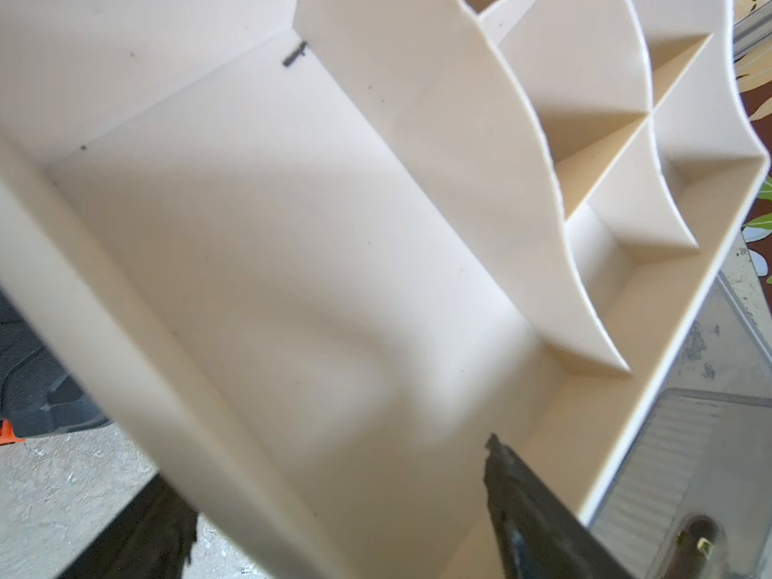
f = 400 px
Find the left/right offset of the beige organizer seen at [377, 252] relative to the tips of the gripper.
-> 0.009 meters right
wrist camera vertical offset from the tool axis to the beige organizer seen at [377, 252]
(A) 0.033 meters up
(B) 0.033 meters down
-> A
How far does the hand need to go straight ahead to be even with the beige organizer seen at [377, 252]?
(A) 0.190 meters
(B) 0.020 meters
(C) 0.090 meters
(D) 0.042 meters
-> D
